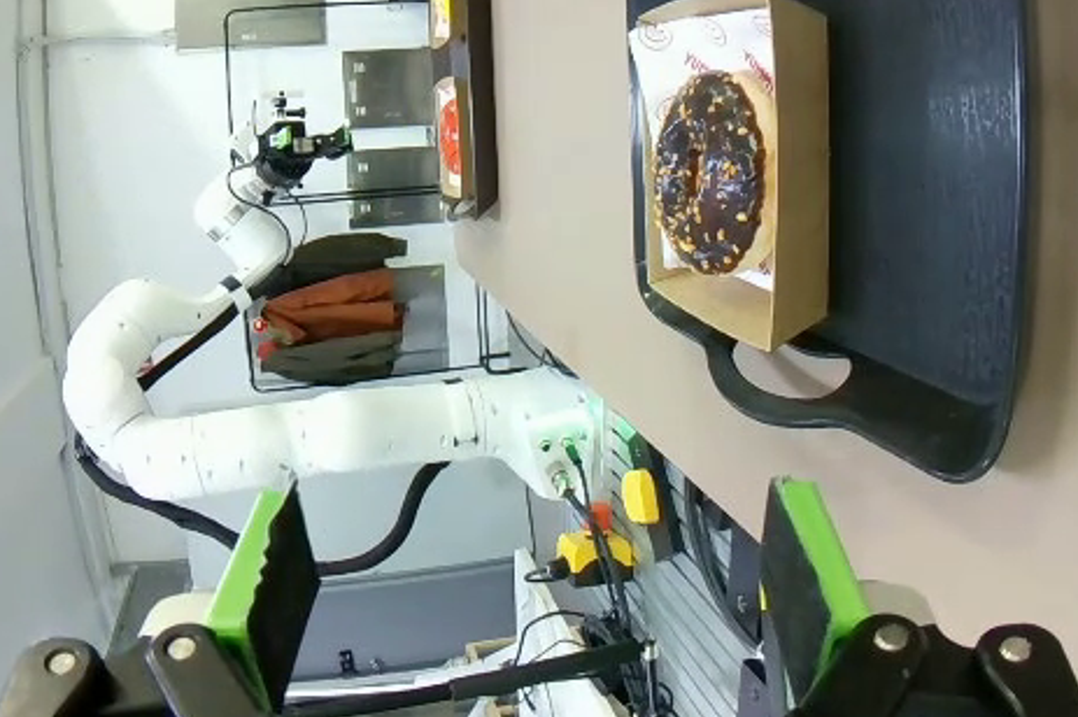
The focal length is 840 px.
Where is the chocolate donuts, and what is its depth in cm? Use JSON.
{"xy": [706, 173], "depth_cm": 37.3}
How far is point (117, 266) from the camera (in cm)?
428.6
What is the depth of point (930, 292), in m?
0.277
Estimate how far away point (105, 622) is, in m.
4.005
